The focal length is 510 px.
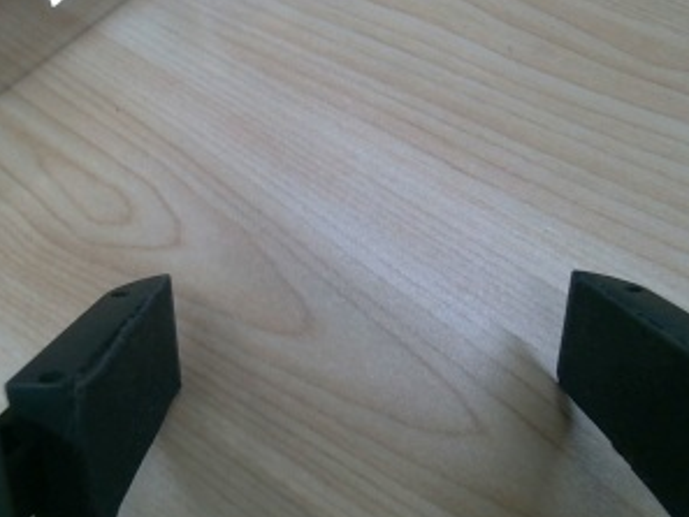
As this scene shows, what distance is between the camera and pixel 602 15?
160 millimetres

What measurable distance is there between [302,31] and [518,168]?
2.93 inches

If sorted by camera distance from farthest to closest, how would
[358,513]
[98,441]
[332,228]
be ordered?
[332,228]
[358,513]
[98,441]

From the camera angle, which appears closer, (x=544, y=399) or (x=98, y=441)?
(x=98, y=441)

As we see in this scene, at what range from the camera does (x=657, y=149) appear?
137 mm

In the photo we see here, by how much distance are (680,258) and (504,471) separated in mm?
68

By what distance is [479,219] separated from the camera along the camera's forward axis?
0.12 meters

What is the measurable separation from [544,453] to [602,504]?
0.044 feet

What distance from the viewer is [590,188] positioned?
5.11 inches

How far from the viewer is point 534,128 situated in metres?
0.14

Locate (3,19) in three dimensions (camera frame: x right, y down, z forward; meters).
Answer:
(-0.101, -0.071, 0.146)

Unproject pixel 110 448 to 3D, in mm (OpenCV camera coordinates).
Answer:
(-30, 24, 62)

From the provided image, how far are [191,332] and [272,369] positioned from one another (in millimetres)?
19

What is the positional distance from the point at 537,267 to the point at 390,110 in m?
0.06

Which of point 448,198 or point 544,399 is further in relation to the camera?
point 448,198

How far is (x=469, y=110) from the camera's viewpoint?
5.48 inches

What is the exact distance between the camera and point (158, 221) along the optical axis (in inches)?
4.67

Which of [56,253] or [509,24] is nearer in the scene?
[56,253]

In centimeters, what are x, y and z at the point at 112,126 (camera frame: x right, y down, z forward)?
(-6.1, -3.5, 13.0)

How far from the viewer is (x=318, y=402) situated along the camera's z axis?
102 mm

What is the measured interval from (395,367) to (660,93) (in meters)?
0.11

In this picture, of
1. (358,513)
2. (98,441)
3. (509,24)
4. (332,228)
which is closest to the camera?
(98,441)

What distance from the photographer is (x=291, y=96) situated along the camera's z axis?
5.44 inches
